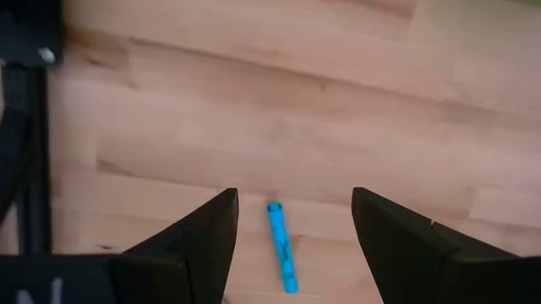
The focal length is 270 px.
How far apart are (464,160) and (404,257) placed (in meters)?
0.340

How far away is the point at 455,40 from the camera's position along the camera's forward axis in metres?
0.292

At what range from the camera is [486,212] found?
0.373 m

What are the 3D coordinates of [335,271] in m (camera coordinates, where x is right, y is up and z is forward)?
(0.086, -0.161, 0.374)

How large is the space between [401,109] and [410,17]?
0.313ft

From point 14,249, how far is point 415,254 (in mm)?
393

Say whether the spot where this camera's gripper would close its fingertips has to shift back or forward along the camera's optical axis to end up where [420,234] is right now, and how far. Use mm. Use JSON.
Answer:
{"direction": "back", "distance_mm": 42}

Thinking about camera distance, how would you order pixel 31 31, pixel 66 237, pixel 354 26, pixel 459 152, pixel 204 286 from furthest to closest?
pixel 459 152 → pixel 66 237 → pixel 354 26 → pixel 31 31 → pixel 204 286

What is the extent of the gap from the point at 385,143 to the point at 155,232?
29.1 cm

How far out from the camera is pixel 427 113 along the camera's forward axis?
31.6 cm

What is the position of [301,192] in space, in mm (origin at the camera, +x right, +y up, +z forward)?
(34, -45, 328)

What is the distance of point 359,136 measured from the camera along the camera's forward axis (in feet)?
1.032

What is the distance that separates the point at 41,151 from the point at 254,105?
21.9 centimetres

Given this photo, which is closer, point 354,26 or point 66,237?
point 354,26

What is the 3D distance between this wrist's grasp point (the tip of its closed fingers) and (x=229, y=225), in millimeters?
32

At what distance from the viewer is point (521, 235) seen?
394 millimetres

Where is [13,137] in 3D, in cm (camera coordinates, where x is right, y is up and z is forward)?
(-23.9, 1.6, 24.9)

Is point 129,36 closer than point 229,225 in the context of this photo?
No

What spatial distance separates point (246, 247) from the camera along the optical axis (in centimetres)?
34.4

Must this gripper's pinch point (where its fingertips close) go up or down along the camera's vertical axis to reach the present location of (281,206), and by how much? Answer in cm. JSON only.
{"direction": "down", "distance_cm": 4.2}

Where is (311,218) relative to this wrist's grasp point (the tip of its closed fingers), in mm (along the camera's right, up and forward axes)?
(38, -61, 233)

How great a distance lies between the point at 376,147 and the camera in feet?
1.055

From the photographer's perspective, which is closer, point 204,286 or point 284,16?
point 204,286

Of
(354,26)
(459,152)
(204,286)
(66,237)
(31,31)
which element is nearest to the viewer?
(204,286)

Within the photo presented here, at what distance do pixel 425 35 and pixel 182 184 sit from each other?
30.8 cm

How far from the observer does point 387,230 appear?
0.080m

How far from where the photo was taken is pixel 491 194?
0.364 metres
